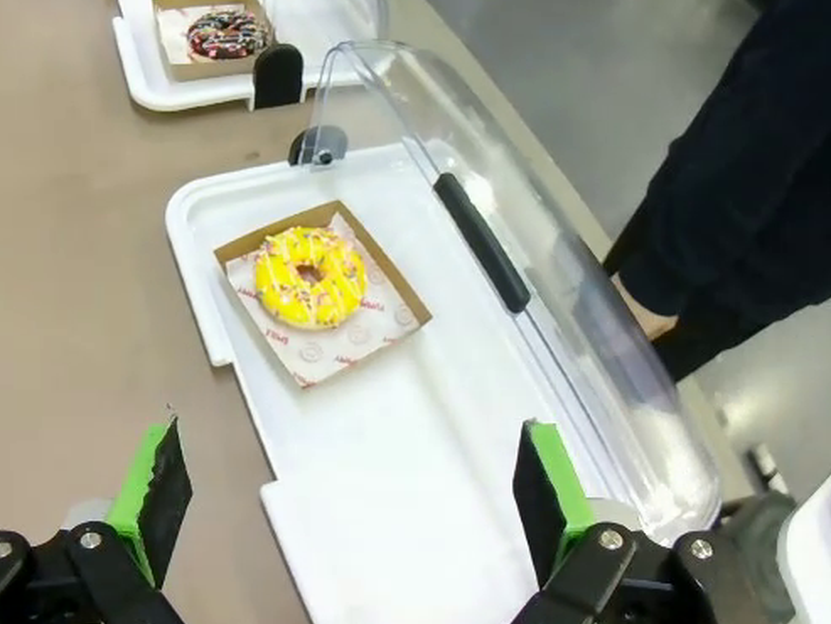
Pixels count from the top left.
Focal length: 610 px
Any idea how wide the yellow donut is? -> approximately 9.0 cm
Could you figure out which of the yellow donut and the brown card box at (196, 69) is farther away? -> the brown card box
